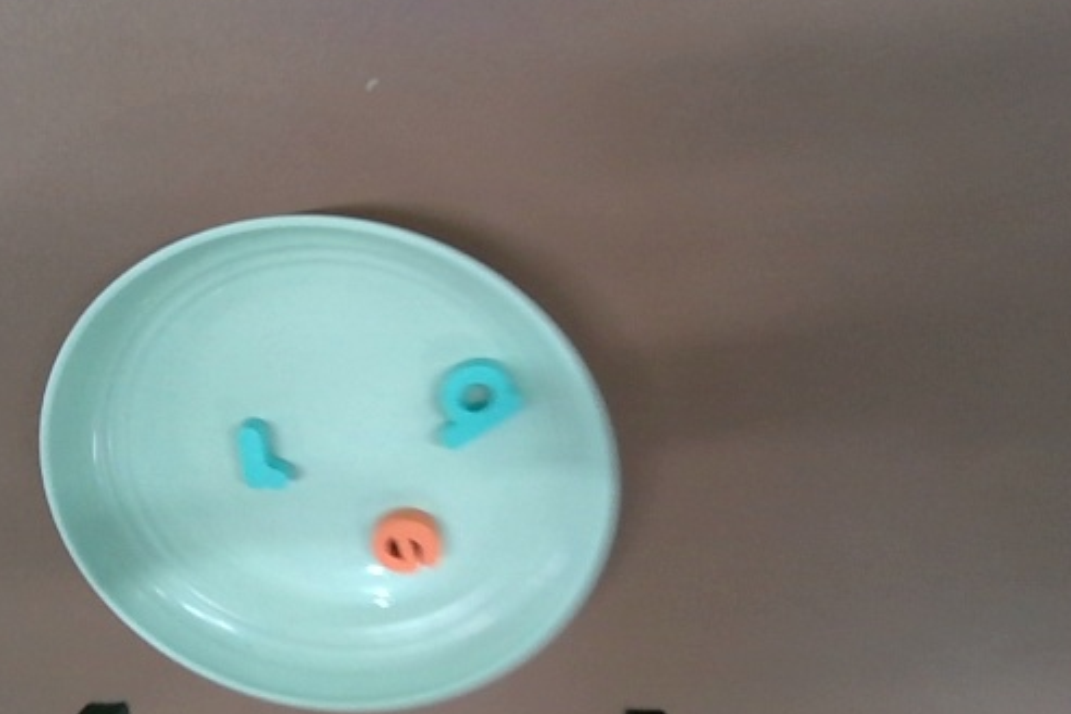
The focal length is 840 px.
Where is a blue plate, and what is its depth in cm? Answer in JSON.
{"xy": [331, 463], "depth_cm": 31.0}
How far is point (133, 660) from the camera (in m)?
0.37
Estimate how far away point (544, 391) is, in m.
0.28
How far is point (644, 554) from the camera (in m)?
0.33
